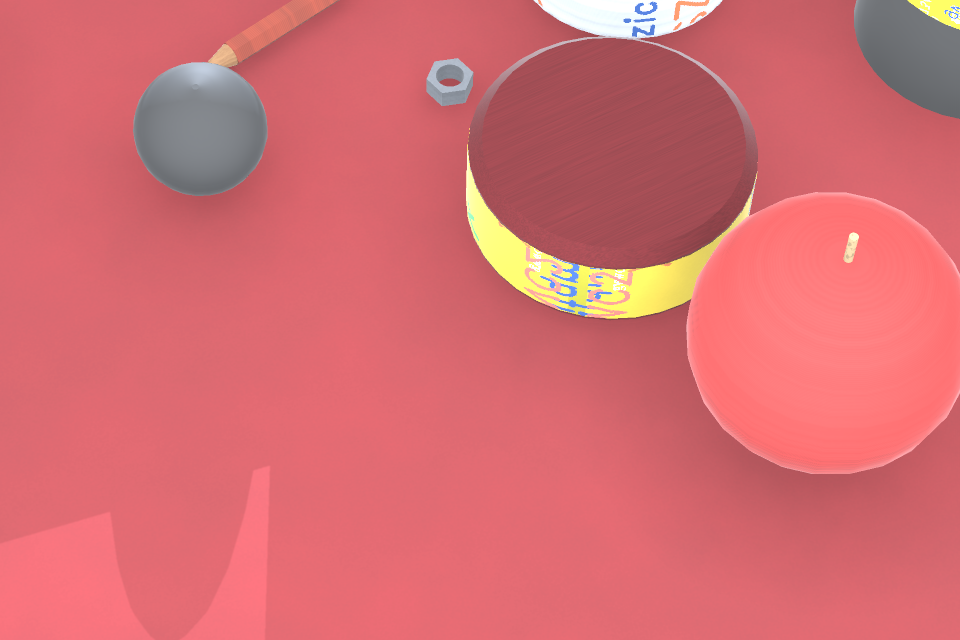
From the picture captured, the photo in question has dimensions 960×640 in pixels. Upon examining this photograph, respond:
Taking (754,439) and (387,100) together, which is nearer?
(754,439)

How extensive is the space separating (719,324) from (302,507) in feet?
0.419

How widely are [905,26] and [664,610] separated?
7.96 inches

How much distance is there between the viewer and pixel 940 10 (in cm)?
71.6

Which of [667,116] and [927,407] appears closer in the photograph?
[927,407]

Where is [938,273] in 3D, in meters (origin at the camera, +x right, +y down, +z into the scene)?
(0.122, -0.012, 0.639)

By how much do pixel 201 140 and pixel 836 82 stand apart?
204 mm

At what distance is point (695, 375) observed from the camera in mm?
658

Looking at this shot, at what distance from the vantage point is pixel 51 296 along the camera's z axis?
2.318 feet

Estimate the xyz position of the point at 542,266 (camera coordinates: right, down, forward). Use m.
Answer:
(0.018, -0.015, 0.688)

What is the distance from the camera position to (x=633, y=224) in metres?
0.682

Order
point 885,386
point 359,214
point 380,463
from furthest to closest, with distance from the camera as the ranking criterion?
point 359,214, point 380,463, point 885,386

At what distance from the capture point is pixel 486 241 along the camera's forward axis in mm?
704

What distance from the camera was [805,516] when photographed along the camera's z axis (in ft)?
2.202

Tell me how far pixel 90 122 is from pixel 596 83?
15.8 cm

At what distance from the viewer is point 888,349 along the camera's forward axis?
625 millimetres

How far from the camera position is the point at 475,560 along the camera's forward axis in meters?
0.661

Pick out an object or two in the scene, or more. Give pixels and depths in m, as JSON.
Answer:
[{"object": "nut", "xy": [447, 72], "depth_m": 0.752}, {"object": "ball", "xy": [200, 128], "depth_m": 0.697}]
